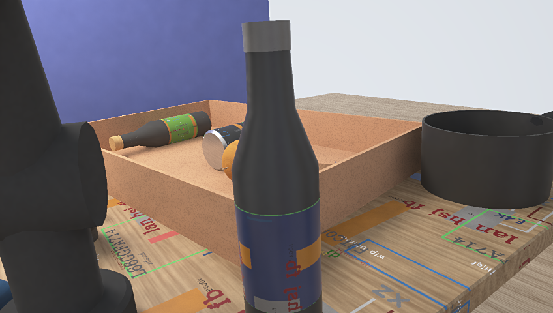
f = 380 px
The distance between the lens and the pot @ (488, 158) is 462 mm.
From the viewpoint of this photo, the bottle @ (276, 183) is 232 mm away.
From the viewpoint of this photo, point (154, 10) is 923 mm away.
